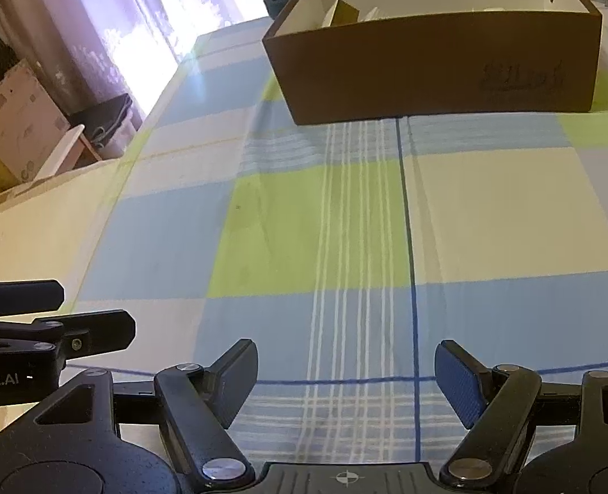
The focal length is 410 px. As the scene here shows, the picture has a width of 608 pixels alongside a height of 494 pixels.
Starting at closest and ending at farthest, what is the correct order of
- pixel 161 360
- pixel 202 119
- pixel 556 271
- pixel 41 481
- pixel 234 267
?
pixel 41 481 < pixel 556 271 < pixel 161 360 < pixel 234 267 < pixel 202 119

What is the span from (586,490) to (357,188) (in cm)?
35.8

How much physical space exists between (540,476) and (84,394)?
8.9 centimetres

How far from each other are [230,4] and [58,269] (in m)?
1.251

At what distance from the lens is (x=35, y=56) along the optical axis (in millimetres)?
1682

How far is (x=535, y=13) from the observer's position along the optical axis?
0.962 ft

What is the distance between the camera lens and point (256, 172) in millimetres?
445

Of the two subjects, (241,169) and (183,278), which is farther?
(241,169)

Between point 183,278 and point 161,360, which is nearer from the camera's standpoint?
point 161,360

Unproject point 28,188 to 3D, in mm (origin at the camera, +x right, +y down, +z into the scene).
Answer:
(-1016, -212, 1291)

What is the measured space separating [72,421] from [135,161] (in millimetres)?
530

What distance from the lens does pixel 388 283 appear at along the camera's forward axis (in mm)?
316

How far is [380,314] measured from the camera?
30.1cm

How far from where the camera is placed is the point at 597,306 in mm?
245

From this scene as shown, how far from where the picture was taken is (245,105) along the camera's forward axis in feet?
1.786

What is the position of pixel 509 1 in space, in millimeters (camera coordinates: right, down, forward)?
(289, -361, 484)

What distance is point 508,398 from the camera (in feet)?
0.250

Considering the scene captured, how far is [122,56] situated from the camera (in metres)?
1.703

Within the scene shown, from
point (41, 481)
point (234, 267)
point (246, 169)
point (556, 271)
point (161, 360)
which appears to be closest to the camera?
point (41, 481)

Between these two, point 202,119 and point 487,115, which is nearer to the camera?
point 487,115

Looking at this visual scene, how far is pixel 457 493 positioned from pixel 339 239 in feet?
1.016

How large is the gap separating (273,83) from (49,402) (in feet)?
1.823

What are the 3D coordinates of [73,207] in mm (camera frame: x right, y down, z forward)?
(-662, -112, 1071)
